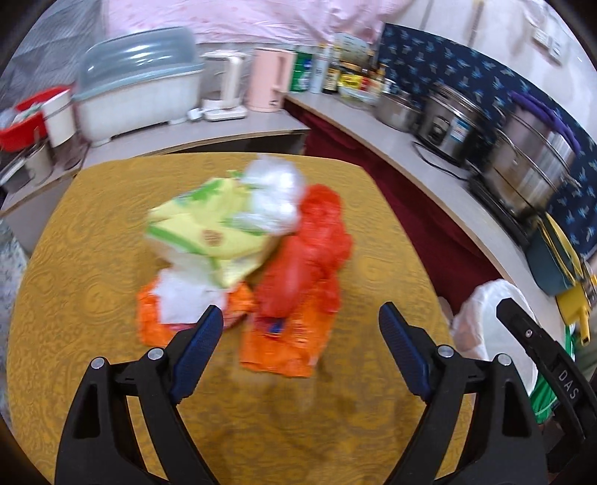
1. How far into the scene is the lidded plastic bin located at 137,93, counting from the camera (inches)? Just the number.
15.3
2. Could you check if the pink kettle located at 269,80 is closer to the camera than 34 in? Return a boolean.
True
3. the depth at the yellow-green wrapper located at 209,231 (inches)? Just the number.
7.0
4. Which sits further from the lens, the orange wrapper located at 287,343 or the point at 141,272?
point at 141,272
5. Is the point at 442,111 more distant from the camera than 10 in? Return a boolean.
True
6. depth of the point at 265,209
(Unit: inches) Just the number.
8.5
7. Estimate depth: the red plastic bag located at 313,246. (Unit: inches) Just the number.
9.4
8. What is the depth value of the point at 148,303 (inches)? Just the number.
7.7
